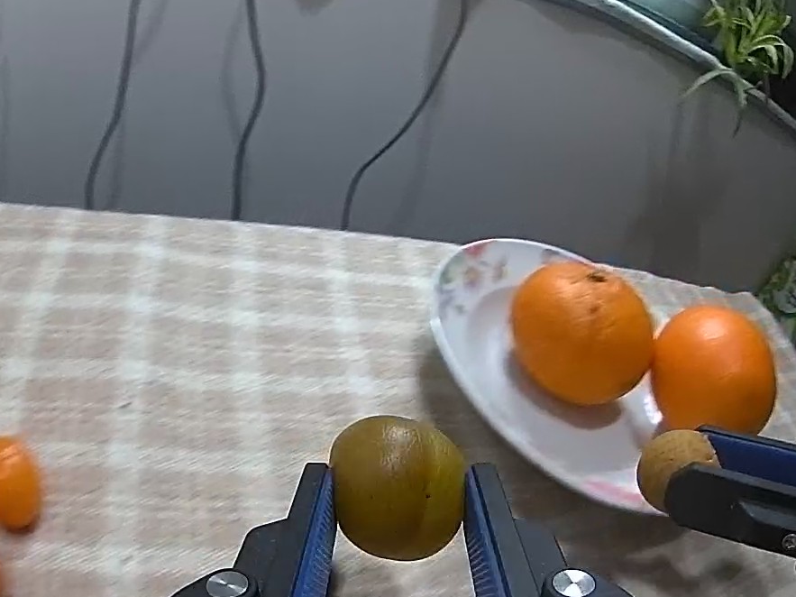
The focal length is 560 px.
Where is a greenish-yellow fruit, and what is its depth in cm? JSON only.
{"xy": [398, 472], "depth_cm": 10.9}
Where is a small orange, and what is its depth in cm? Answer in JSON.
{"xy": [583, 329], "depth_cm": 22.7}
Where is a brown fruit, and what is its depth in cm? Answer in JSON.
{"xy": [669, 452], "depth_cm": 14.5}
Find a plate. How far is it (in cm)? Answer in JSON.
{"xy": [589, 447], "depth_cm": 24.5}
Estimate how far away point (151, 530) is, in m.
0.16
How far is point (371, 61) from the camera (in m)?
0.42
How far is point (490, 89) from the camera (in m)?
0.46
